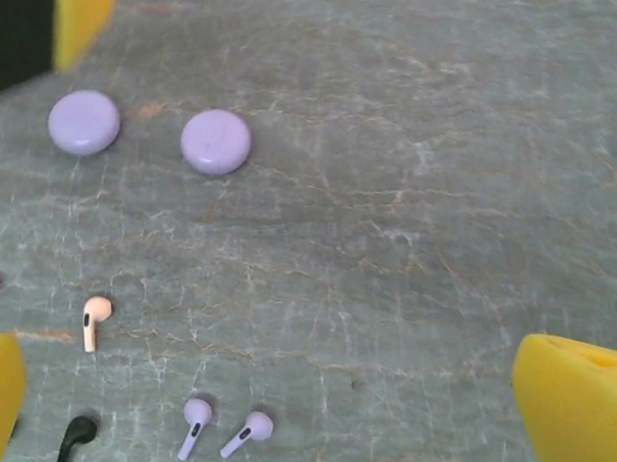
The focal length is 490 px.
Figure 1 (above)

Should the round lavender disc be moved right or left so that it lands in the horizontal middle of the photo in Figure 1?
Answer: right
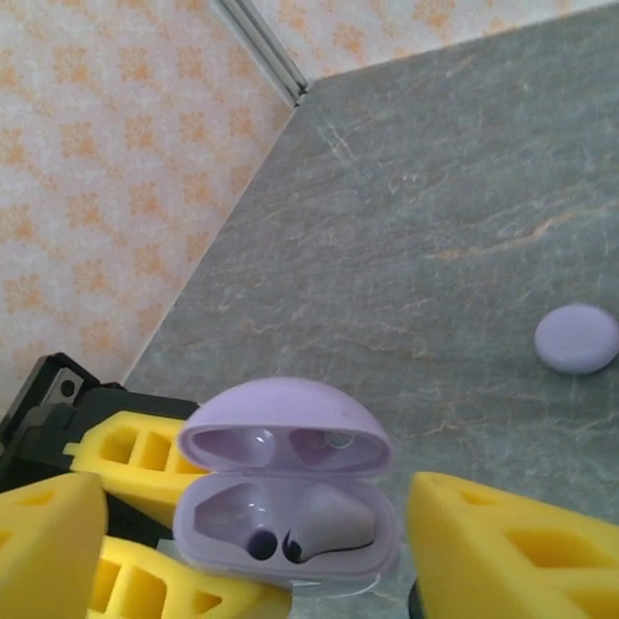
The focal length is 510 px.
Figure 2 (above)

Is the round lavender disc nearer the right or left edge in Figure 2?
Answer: right
